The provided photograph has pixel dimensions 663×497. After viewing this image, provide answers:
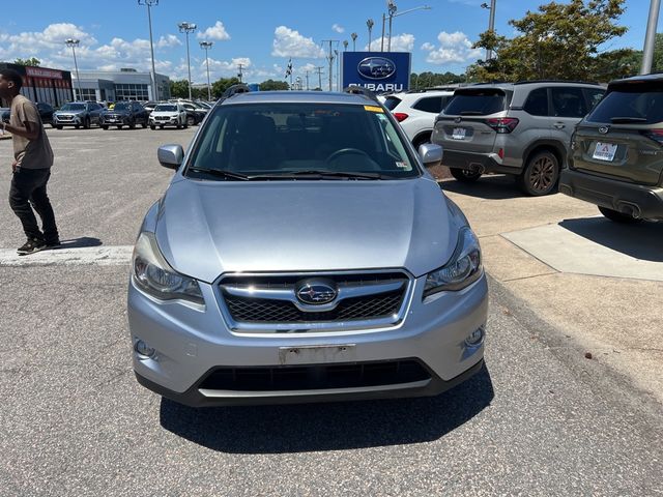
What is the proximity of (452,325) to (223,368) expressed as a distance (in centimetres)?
109

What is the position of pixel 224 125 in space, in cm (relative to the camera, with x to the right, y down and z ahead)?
(-81, -92, 407)

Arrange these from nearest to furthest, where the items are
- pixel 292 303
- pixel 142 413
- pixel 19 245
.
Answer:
pixel 292 303 → pixel 142 413 → pixel 19 245

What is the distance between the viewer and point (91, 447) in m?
2.74

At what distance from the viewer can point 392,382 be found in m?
2.57

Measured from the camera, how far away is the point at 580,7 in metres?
17.1

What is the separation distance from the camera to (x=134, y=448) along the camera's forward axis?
9.00 feet

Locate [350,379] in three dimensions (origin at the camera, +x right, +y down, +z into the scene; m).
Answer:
(0.09, 0.62, 2.57)

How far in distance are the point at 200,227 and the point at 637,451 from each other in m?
2.48

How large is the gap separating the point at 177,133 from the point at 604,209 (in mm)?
29348

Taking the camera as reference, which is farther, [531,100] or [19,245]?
[531,100]

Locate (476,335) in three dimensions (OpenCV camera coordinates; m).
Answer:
(0.75, 0.45, 2.79)

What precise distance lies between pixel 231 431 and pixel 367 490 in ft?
2.73

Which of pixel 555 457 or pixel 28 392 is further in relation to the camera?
pixel 28 392

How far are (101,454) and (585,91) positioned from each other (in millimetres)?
9448

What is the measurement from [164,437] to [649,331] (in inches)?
138

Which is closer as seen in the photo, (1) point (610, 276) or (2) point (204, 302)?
(2) point (204, 302)

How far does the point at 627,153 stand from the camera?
5641 millimetres

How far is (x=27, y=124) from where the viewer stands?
5.72 metres

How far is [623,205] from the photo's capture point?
563 cm

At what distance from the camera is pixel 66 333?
13.3ft

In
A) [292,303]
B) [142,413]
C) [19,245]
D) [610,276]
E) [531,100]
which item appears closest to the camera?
[292,303]

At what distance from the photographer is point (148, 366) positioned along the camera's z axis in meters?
2.65
